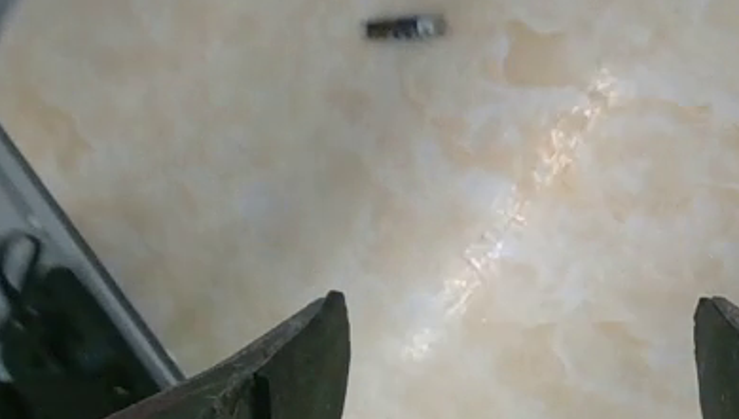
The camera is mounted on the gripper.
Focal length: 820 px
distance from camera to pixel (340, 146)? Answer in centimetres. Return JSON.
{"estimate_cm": 40.9}

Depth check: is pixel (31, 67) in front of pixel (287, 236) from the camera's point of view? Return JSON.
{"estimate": false}

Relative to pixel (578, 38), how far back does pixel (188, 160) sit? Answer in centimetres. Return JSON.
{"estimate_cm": 13.2}

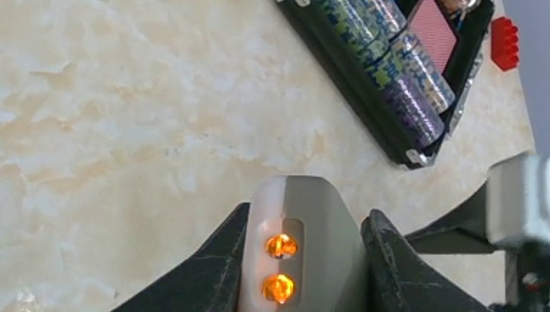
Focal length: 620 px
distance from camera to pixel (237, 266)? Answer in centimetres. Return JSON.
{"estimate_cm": 10.6}

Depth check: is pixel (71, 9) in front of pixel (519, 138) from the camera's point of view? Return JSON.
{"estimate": true}

